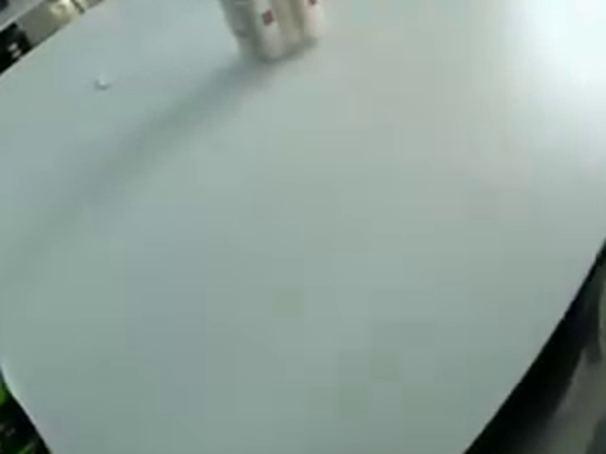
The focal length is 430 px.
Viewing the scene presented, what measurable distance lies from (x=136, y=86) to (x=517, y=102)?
1.373 feet

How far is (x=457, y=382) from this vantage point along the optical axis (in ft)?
0.634

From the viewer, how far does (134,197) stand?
341mm

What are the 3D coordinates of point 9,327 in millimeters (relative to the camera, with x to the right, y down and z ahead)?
(-241, 75, 286)

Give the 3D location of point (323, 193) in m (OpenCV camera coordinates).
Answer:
(0.014, -0.023, 0.291)

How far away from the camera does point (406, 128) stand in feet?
1.038

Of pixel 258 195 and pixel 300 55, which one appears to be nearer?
pixel 258 195

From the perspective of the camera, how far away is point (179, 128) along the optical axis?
39.0 cm

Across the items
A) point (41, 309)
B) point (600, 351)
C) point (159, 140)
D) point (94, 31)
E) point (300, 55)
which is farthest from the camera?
point (94, 31)

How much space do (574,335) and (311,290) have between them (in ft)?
0.500

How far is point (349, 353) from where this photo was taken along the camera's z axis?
0.216 m

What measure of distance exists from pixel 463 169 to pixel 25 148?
1.702 feet

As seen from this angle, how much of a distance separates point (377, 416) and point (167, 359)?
127 millimetres

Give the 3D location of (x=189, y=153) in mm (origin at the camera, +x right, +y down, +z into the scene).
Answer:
(-97, -65, 359)

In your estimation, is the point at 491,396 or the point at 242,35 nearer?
the point at 491,396

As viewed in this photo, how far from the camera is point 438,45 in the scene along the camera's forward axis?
0.389 m

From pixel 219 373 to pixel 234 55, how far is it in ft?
1.207

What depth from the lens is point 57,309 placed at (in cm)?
28.4

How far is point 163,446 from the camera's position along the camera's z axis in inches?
7.97

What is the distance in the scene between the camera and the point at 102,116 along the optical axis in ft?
1.500

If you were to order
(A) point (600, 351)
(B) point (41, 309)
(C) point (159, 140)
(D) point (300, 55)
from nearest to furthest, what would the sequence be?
(A) point (600, 351) → (B) point (41, 309) → (C) point (159, 140) → (D) point (300, 55)

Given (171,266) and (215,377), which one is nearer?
(215,377)

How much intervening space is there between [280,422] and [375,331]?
69mm
